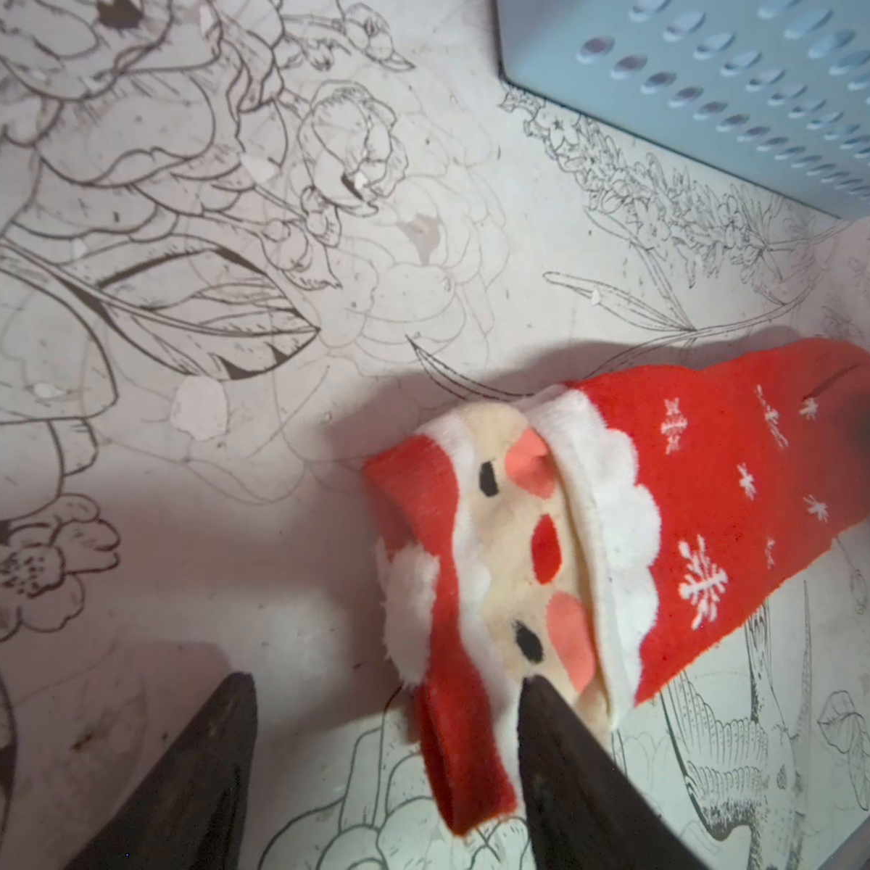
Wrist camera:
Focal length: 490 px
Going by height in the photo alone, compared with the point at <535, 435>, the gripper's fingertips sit lower.
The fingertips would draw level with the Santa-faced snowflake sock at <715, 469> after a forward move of 67 millimetres.
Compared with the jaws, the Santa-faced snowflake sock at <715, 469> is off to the right.
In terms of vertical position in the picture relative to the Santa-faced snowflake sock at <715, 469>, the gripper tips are further down.
